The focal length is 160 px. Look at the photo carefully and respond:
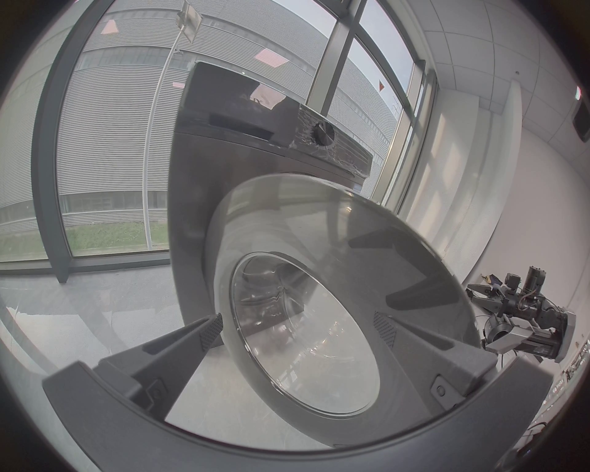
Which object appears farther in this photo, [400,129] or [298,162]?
[400,129]

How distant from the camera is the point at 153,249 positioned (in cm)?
78.3

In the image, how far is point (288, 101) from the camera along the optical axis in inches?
10.19

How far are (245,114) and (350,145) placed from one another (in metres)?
0.33

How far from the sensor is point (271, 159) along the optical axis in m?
0.30

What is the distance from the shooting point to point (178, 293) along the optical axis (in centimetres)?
31.9

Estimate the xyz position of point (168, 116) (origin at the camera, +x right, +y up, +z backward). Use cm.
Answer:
(-60.0, 56.9, -52.3)

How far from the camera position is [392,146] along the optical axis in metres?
1.79

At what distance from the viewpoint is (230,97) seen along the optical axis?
0.642ft

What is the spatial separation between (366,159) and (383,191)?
75.48 inches

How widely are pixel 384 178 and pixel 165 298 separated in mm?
2595

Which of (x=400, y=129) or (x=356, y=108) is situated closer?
(x=356, y=108)

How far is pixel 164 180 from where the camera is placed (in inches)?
26.25

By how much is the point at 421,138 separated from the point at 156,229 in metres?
3.02

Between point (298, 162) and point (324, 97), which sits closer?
point (298, 162)

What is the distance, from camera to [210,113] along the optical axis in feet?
0.62

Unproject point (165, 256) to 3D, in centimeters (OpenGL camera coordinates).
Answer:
(-78.2, -12.6, -80.6)
